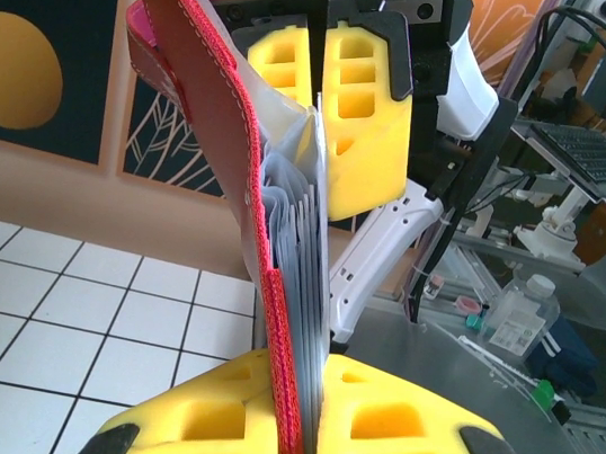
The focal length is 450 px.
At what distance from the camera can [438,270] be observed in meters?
1.058

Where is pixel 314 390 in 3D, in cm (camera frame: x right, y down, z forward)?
(0.2, 2.8, 7.8)

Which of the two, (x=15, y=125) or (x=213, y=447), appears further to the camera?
(x=15, y=125)

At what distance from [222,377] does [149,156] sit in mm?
721

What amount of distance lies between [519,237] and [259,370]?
4.683ft

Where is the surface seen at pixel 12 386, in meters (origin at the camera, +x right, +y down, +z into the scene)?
(-0.322, 0.178, 0.483)

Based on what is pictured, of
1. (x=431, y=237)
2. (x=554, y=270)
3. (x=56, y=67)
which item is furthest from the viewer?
(x=554, y=270)

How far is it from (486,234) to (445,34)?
4.095 feet

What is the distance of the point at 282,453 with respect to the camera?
6.8 centimetres

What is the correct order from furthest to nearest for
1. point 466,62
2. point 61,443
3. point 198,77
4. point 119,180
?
point 119,180, point 61,443, point 466,62, point 198,77

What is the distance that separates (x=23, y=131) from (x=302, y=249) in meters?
0.795

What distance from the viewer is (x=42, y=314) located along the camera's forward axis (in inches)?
22.78

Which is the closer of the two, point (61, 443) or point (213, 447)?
point (213, 447)

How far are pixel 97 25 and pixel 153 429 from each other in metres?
0.720

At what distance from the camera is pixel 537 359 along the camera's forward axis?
2.626ft

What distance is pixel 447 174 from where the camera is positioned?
480 mm

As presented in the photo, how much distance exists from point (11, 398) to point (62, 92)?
1.498ft

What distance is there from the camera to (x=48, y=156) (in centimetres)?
73.1

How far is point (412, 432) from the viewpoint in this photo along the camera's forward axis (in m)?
0.074

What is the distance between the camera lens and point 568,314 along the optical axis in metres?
1.344

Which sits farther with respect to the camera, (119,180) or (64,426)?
(119,180)

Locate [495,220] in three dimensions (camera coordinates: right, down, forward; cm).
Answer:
(57.0, -2.1, 134.0)

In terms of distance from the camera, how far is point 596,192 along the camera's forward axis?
0.623 meters
